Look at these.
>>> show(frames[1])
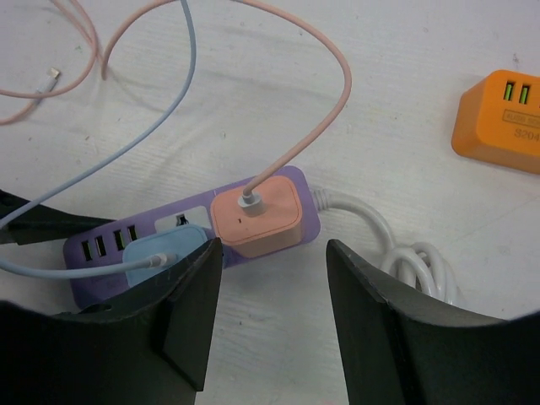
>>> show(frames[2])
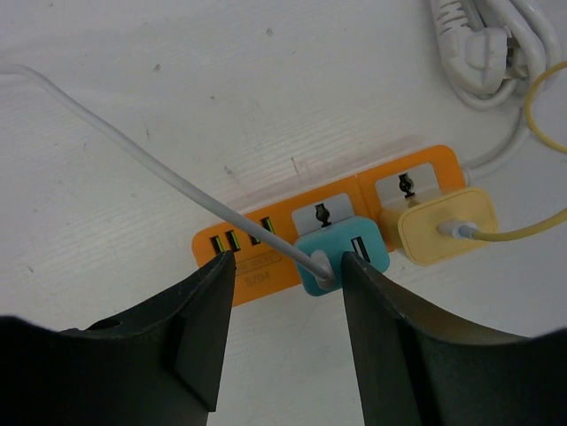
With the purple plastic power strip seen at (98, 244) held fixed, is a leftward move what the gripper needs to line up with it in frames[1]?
Yes.

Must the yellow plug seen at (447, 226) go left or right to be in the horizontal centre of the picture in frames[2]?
Left.

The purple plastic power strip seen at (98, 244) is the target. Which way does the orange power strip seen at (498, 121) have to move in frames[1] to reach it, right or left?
Left.

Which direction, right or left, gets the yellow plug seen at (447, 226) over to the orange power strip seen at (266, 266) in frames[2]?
Left.

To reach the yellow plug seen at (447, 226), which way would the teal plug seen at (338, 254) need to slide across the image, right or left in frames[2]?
Right.

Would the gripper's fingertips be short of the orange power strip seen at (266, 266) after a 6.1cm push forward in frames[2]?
No.

